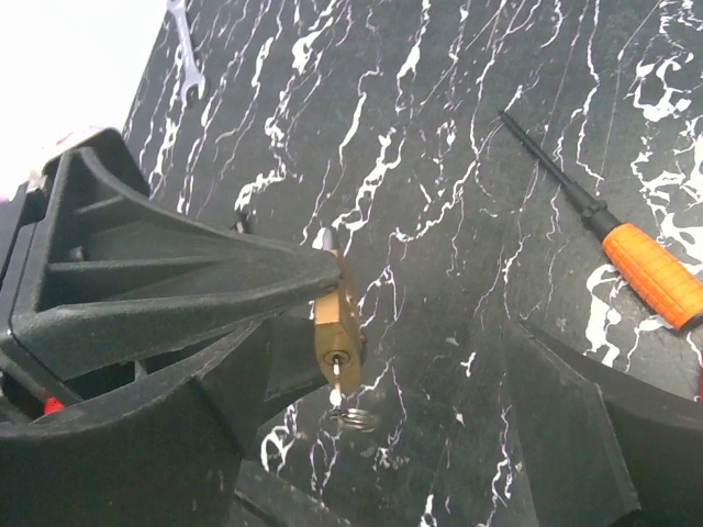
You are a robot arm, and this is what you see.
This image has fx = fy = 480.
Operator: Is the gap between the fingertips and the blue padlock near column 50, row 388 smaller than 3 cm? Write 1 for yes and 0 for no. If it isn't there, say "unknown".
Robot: unknown
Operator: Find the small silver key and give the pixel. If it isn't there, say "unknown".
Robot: column 338, row 379
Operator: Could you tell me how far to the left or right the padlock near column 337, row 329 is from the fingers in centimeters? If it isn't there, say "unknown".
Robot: 0.8 cm left
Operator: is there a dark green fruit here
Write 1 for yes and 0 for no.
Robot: 0
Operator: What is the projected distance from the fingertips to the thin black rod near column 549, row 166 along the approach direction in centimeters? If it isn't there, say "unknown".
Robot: About 16.1 cm
